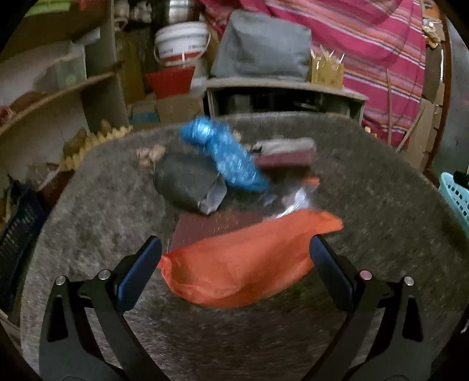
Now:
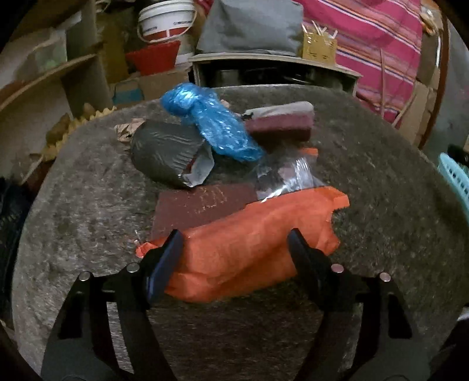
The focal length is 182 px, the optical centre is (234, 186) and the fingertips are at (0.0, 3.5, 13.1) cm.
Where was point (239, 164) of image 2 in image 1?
[248, 193]
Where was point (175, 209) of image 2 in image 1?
[193, 229]
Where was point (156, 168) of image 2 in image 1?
[176, 193]
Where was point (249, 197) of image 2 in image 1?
[256, 221]
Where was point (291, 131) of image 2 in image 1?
[293, 166]
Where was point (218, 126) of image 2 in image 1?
[231, 161]
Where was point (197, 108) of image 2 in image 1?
[212, 143]
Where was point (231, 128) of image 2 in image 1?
[241, 163]
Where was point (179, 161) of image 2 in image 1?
[197, 189]
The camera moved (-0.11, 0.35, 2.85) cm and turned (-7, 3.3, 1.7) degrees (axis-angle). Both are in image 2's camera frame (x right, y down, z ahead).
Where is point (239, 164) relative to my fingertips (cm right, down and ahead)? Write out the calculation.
Match in image 1: (248, 193)
Lens distortion: small
With the camera's turn undone = (248, 193) rotated by (7, -3.3, -1.7) degrees = (237, 170)
Parallax in y = 170 - 164 = 6 px, too small to triangulate
Estimated depth: about 19.3 cm
Right of the camera = (x - centre x) * depth / focal length = (239 - 234) * 19.3 / 182 = 0.5 cm
Down from the camera = (y - centre y) * depth / focal length = (164 - 186) * 19.3 / 182 = -2.3 cm
From the fingertips = (right, down, depth) - fingertips = (0.5, -2.3, 19.3) - (0.0, 3.5, 13.1) = (0.5, -5.8, 6.2) cm
Between the fingers? no
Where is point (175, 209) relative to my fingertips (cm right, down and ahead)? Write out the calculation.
Match in image 1: (193, 229)
Lens distortion: small
With the camera's turn undone = (193, 229) rotated by (7, -3.3, -1.7) degrees = (184, 208)
Parallax in x = 184 - 175 = 9 px, too small to triangulate
Estimated depth: about 14.0 cm
Right of the camera: about -4.7 cm
Down from the camera: about 1.8 cm
From the fingertips = (right, down, depth) - fingertips = (-4.7, 1.8, 14.0) - (0.0, 3.5, 13.1) = (-4.7, -1.7, 0.9) cm
Between the fingers? maybe
